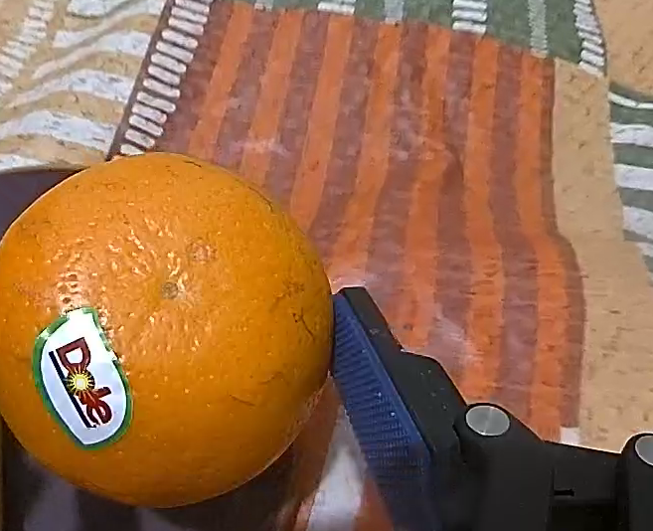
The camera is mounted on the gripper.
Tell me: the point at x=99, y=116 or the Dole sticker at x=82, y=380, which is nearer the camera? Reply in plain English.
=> Looks like the Dole sticker at x=82, y=380.
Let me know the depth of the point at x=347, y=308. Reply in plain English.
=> It's about 11.3 centimeters away.
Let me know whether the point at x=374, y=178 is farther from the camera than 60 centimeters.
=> no
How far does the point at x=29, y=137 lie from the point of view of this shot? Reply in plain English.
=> The camera is 23.0 centimeters from the point at x=29, y=137.
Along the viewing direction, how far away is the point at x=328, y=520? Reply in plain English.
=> 16.6 centimeters from the camera.
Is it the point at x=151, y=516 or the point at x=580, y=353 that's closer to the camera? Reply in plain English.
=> The closer one is the point at x=151, y=516.
